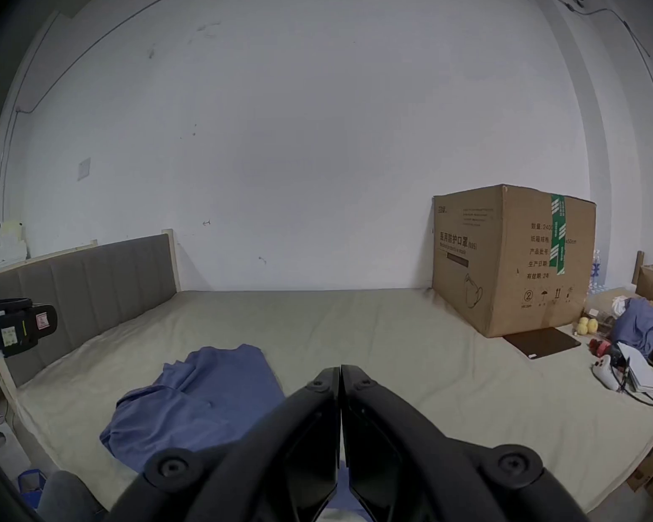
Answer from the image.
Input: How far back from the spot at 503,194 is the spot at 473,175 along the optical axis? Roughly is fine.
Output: Taking the spot at 503,194 as the reference, the spot at 473,175 is farther away by 53 cm.
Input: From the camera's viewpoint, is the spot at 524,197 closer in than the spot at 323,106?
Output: yes
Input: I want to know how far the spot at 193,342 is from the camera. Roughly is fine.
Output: The spot at 193,342 has a depth from the camera of 71 cm.
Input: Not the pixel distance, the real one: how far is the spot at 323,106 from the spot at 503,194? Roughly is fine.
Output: The distance of the spot at 323,106 from the spot at 503,194 is about 98 cm.
